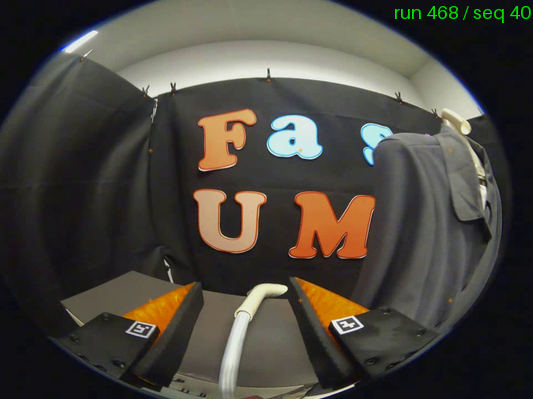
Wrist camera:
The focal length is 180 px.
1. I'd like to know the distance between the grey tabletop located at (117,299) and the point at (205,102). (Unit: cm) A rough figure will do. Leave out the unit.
111
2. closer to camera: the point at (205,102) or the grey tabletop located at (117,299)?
grey tabletop located at (117,299)
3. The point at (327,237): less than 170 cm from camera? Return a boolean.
True
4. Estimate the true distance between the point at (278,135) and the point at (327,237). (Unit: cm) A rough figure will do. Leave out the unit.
58
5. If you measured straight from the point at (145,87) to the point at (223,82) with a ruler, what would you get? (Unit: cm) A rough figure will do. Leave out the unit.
53
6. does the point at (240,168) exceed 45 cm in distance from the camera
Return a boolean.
True
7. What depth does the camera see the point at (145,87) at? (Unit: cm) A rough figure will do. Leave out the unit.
75
